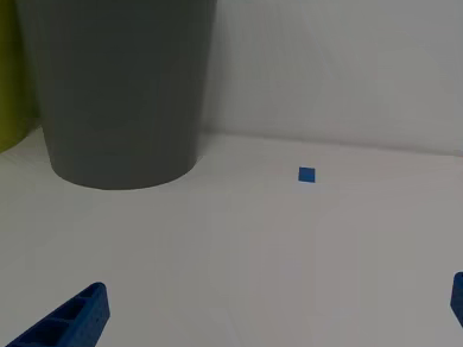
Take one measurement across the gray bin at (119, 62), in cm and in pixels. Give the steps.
Physical size ≈ 16.5 cm
Edges: (28, 57), (206, 75)
Apparent size = √((206 − 28)² + (75 − 57)²) = 179 px
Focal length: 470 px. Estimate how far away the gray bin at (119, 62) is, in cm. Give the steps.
Depth = focal length × physical size / apparent size = 470 × 16.5 / 179 = 43.3 cm
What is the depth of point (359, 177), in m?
0.546
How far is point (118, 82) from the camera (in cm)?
41.3
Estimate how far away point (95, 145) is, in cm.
44.0
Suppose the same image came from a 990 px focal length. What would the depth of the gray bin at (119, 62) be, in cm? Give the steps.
Depth = focal length × physical size / apparent size = 990 × 16.5 / 179 = 91.3 cm
